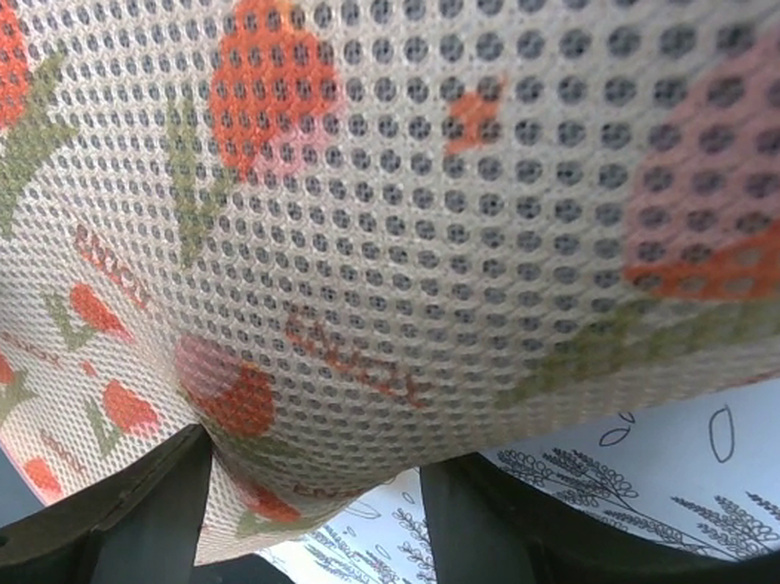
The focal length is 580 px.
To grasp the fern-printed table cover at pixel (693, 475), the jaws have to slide right.
